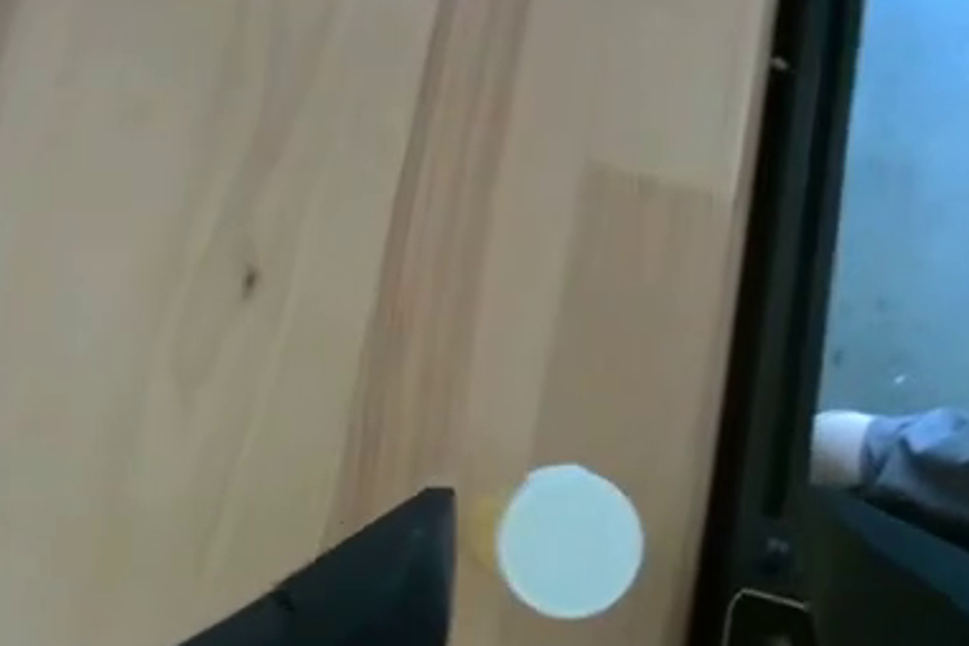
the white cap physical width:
2.7 cm
